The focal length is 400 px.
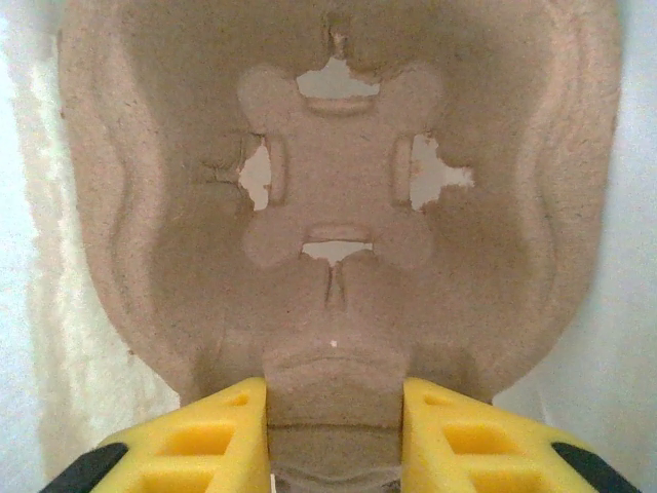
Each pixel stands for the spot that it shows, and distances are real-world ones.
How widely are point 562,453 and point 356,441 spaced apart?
40mm

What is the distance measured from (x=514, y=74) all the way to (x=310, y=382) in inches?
2.93

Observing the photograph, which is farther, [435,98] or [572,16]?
[435,98]

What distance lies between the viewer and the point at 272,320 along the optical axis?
3.56 inches

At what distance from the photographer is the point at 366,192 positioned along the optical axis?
109 mm

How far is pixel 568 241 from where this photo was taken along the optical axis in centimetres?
8.0

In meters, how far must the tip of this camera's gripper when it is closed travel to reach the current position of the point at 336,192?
0.053

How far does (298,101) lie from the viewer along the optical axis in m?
0.103

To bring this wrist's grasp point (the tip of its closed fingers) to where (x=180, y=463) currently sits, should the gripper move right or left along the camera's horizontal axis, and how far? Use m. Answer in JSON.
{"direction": "left", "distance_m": 0.023}

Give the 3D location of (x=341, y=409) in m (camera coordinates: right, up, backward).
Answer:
(0.002, -0.033, -0.082)

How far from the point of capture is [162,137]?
0.260ft

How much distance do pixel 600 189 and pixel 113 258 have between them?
3.84 inches

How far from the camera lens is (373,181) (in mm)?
109

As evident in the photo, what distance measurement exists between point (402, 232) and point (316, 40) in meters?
0.051

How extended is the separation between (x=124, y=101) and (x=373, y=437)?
0.083 m

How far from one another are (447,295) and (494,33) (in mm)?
57

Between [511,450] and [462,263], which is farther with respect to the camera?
[462,263]

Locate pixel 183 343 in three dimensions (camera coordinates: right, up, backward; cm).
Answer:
(-3.1, -2.0, -8.5)

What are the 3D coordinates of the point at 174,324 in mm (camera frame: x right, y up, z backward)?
(-33, -16, -86)

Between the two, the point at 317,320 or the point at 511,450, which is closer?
the point at 511,450

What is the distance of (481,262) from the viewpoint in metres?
0.093

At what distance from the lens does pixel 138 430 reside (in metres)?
0.068

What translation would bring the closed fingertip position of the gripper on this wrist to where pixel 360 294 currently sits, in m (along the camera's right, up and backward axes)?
(0.006, 0.025, 0.000)

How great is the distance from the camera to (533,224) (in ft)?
0.268
